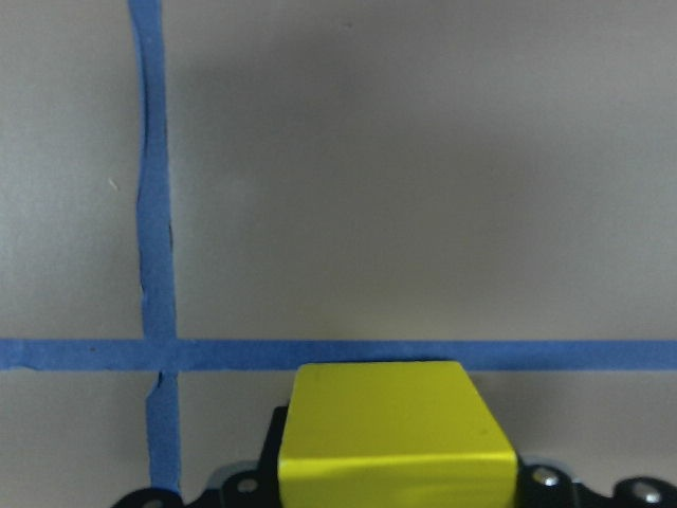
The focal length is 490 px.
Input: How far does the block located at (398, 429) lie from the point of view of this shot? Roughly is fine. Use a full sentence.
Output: In this image, the depth of the block located at (398, 429) is roughly 12 cm.
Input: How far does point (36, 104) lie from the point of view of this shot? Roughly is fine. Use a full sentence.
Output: In this image, the depth of point (36, 104) is roughly 14 cm.
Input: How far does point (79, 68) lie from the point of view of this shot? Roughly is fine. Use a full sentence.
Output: In this image, the depth of point (79, 68) is roughly 14 cm.
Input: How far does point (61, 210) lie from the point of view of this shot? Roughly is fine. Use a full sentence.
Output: In this image, the depth of point (61, 210) is roughly 15 cm.
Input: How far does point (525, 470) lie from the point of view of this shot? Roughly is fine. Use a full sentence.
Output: In this image, the depth of point (525, 470) is roughly 11 cm.
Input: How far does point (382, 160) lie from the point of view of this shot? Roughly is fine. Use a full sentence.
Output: In this image, the depth of point (382, 160) is roughly 15 cm.
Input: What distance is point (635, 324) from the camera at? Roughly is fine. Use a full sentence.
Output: The camera sees point (635, 324) at a depth of 16 cm.
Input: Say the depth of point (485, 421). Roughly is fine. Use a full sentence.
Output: In camera coordinates, point (485, 421) has a depth of 12 cm.
